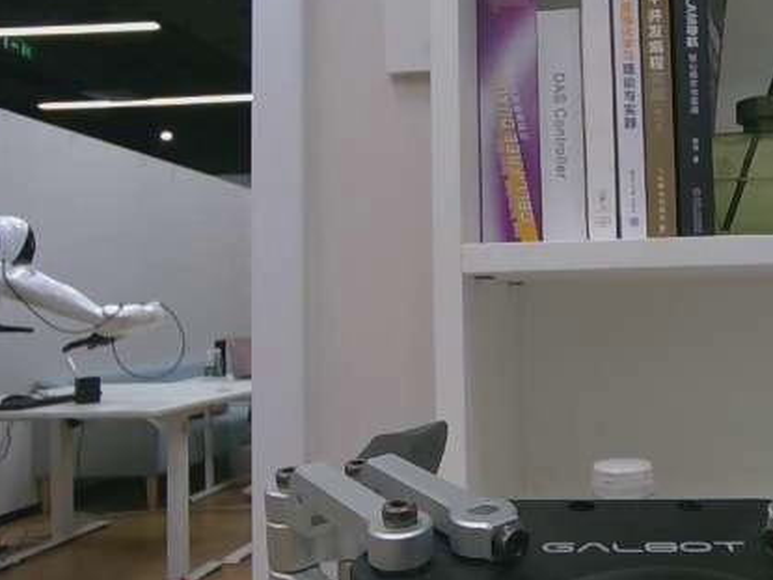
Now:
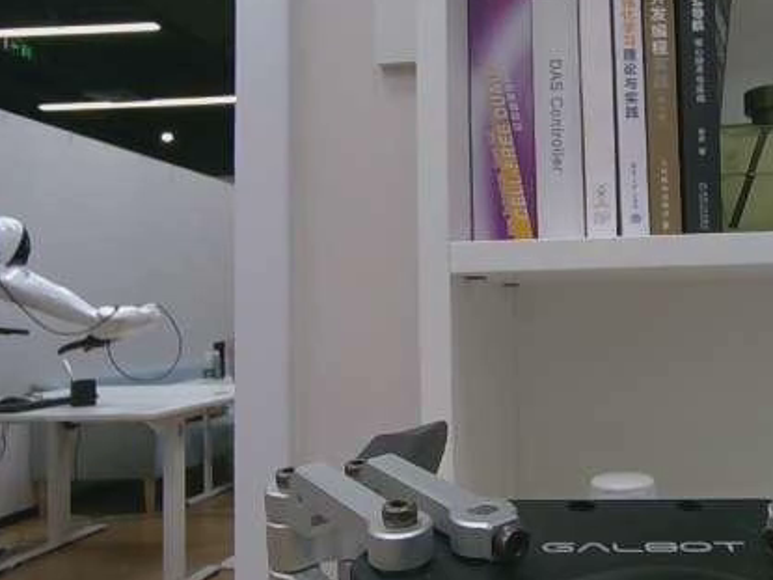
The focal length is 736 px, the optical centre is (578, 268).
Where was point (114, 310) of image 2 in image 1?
[119, 308]
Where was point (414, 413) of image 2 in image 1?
[430, 409]
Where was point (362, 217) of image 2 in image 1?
[373, 219]
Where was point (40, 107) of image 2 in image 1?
[39, 106]
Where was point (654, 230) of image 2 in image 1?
[652, 233]
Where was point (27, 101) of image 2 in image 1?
[26, 100]
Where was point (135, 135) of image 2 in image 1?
[134, 134]
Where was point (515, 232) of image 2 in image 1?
[521, 234]
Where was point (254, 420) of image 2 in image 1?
[269, 417]
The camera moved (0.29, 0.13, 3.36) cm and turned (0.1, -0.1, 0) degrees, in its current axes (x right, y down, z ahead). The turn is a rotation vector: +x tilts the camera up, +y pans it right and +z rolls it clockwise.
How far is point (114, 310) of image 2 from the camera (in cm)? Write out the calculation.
Match in image 1: (119, 308)
Lens distortion: small
Without the rotation = (119, 308) rotated by (-0.1, 0.1, 0) degrees = (121, 309)
Shift in x = 121 - 114 = 7 px, too small to triangulate
Depth by eye ≈ 259.4 cm
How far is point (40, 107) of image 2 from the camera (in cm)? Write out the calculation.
Match in image 1: (39, 106)
Lens distortion: small
Without the rotation = (39, 106) rotated by (-0.1, 0.1, 0) degrees = (41, 108)
Shift in x = 41 - 40 = 1 px, too small to triangulate
Depth by eye ≈ 596.7 cm
